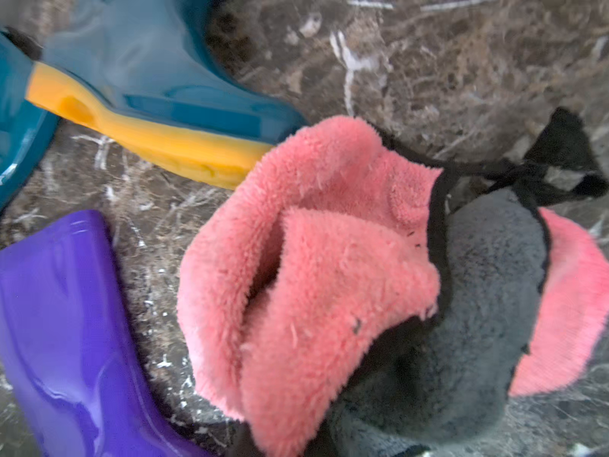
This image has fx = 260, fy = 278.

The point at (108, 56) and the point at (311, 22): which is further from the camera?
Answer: the point at (311, 22)
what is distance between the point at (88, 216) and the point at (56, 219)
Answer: approximately 8.1 centimeters
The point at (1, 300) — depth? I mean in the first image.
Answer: approximately 22.6 centimeters
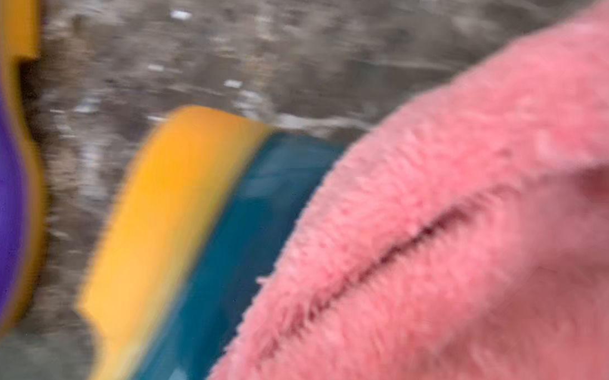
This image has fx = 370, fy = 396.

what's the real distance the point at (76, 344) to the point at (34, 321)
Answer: approximately 4.0 centimeters
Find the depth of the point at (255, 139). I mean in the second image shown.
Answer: approximately 11.6 centimeters
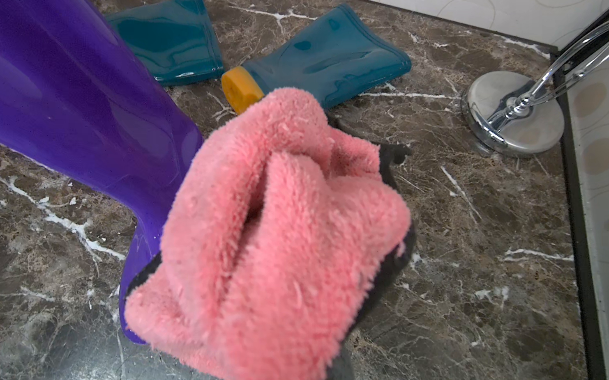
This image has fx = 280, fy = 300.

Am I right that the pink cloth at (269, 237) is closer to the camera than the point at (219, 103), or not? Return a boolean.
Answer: true
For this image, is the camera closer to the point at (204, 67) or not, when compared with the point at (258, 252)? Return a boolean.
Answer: false
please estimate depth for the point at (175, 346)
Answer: approximately 8.5 centimeters
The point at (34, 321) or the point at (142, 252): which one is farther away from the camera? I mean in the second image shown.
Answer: the point at (34, 321)
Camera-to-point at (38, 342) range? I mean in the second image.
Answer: approximately 22.0 centimeters
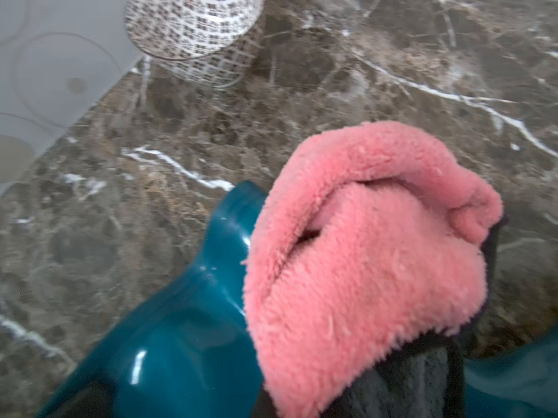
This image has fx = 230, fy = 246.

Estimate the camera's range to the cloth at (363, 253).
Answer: approximately 6.6 centimeters
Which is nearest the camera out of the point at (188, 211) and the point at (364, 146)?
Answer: the point at (364, 146)
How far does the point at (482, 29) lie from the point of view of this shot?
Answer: approximately 21.7 centimeters
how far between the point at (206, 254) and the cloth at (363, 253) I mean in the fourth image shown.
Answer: approximately 13.1 centimeters
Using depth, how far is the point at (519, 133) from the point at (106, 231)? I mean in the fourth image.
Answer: approximately 37.3 centimeters
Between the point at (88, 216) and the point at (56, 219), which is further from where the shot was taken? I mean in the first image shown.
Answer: the point at (56, 219)
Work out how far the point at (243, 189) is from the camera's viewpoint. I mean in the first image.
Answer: approximately 8.5 centimeters
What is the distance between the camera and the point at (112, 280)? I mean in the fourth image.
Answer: approximately 20.9 centimeters
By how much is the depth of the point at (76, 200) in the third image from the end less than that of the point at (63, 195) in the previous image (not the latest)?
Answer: 12.3 centimeters
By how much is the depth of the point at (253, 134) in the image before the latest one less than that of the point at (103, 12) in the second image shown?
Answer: 15.8 centimeters
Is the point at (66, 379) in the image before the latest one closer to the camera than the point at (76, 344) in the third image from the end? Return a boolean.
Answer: false
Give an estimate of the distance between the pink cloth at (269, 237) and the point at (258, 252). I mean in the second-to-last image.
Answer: approximately 0.4 centimeters
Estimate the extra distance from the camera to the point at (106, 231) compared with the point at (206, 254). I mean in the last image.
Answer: approximately 5.1 centimeters
